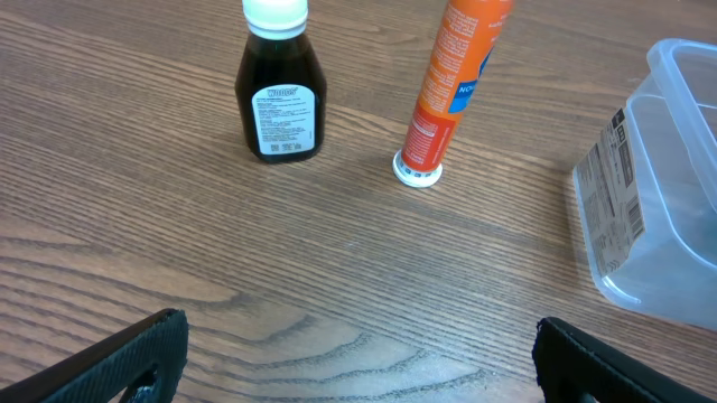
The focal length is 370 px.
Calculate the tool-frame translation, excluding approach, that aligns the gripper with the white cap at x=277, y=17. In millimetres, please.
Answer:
Go 38 millimetres left and 76 millimetres up.
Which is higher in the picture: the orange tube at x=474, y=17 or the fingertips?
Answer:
The orange tube at x=474, y=17 is higher in the picture.
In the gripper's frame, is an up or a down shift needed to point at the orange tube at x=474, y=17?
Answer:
Go up.
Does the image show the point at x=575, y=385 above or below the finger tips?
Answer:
In the image, the point at x=575, y=385 is below the finger tips.
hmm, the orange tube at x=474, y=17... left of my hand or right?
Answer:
right
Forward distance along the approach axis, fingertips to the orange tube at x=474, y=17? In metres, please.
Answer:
Something like 0.10 metres.
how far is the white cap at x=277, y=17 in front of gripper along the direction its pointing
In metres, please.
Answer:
About 0.12 metres, forward only.
